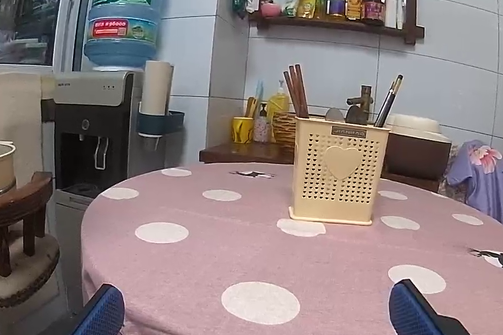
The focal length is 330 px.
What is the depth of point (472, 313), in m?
0.26
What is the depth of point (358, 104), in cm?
126.3
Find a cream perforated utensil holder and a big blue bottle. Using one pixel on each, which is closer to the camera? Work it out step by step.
Cream perforated utensil holder: pixel (338, 160), depth ≈ 47.6 cm
Big blue bottle: pixel (124, 15), depth ≈ 89.1 cm
Comparison: 47.6 < 89.1
Closer to the camera: cream perforated utensil holder
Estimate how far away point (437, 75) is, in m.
1.24
